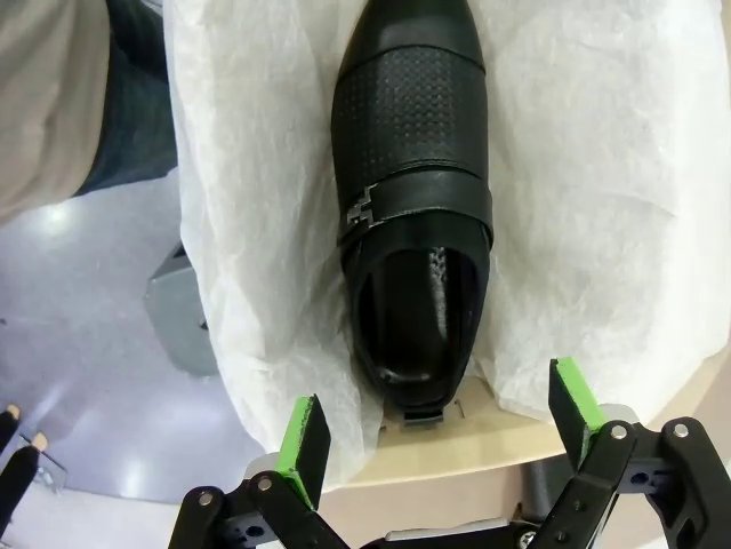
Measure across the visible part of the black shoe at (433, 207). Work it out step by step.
True size: about 7.4 cm
Edge pixels: (342, 211), (490, 205)
Size in the image = sqrt((490 - 342)^2 + (211 - 205)^2) = 148 px
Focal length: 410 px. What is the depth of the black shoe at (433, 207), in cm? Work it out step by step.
Depth = focal length * true size / size in the image = 410 * 7.4 / 148 = 20.5 cm
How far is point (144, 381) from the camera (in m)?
1.413
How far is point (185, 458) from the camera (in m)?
1.559
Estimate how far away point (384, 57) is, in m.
0.197
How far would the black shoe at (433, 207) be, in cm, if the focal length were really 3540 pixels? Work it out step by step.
Depth = focal length * true size / size in the image = 3540 * 7.4 / 148 = 177.0 cm
